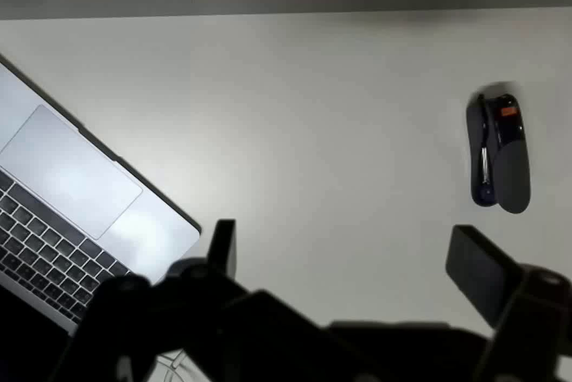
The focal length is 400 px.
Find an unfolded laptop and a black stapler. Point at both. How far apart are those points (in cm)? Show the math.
Unfolded laptop: at (51, 182), depth ≈ 43.5 cm
Black stapler: at (508, 149), depth ≈ 41.1 cm
Difference across the image ≈ 48.6 cm
Depth difference = 43.5 − 41.1 = 2.4 cm
Total distance = √(difference across the image² + depth difference²) = √(48.6² + 2.4²) = 48.7 cm
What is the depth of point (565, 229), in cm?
49.9
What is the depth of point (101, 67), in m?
0.411
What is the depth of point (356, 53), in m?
0.422
